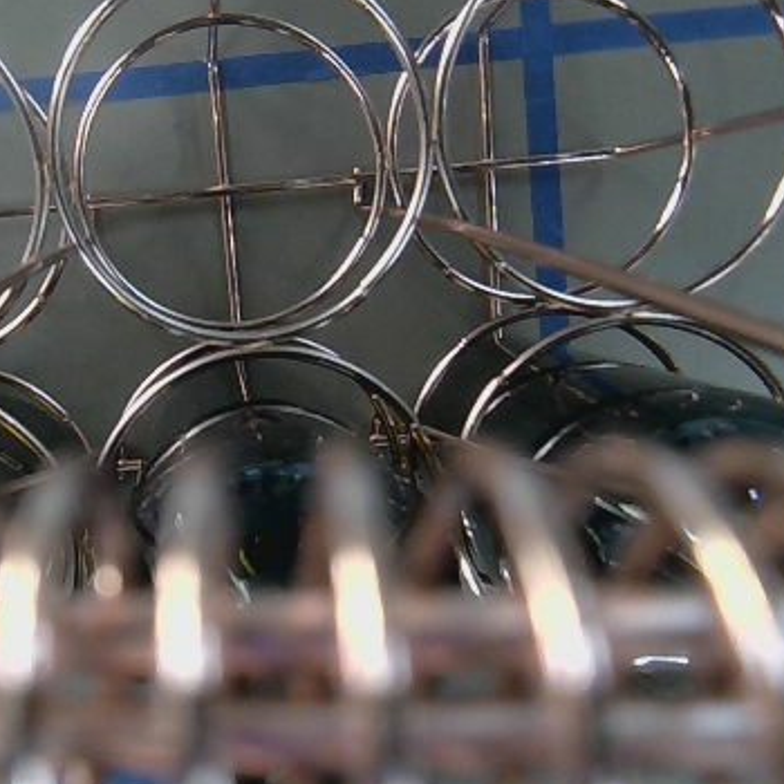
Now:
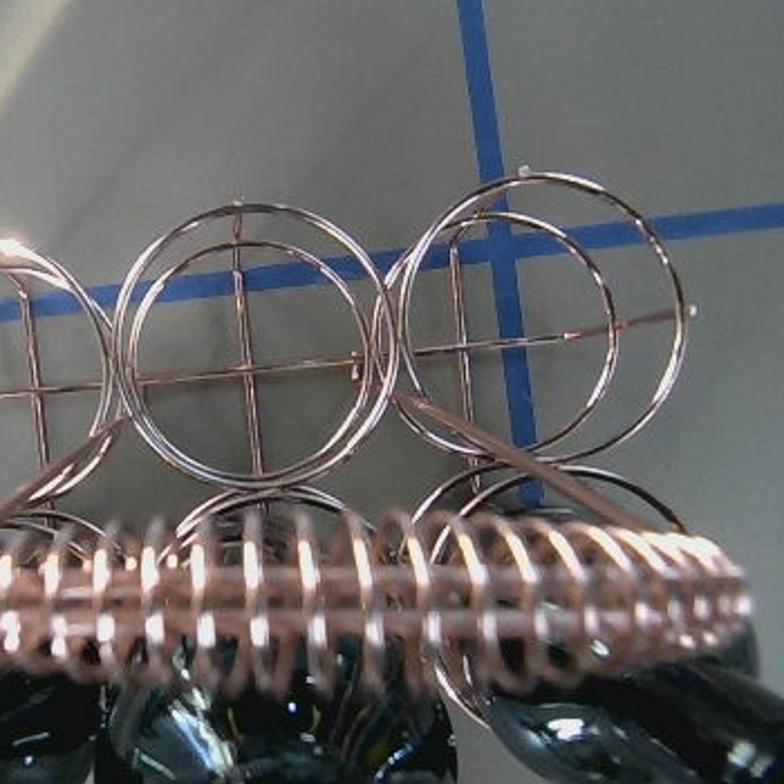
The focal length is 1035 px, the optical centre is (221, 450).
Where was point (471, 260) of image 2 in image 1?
[500, 56]
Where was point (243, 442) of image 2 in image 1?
[219, 281]
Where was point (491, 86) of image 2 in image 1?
out of view
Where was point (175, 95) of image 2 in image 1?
out of view
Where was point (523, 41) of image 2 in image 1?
out of view
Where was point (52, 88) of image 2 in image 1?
out of view
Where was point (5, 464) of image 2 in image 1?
out of view
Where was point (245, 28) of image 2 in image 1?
out of view
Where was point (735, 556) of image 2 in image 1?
out of view
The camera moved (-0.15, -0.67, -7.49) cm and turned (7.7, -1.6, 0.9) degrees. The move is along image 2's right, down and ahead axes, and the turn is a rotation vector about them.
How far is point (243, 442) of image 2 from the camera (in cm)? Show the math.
Same point in image 1: (219, 281)
Lens distortion: small
With the camera's turn undone = (219, 281) rotated by (-7.7, 1.6, -0.9) degrees = (246, 421)
Parallax in y = 421 − 442 = -21 px
Pixels from centre = 421 − 450 = -29 px
Depth = (focal length × move down − pixels from centre × move ahead) / parallax = (1035 × (-0.67) − (-29) × (-7.49)) / (-21) = (-693.45 − 217.21) / (-21) = -910.66 / (-21) = 43.4 cm
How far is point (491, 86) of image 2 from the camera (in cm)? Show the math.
Same point in image 1: out of view, so can't triangulate
Estimated depth ≈ 42.1 cm
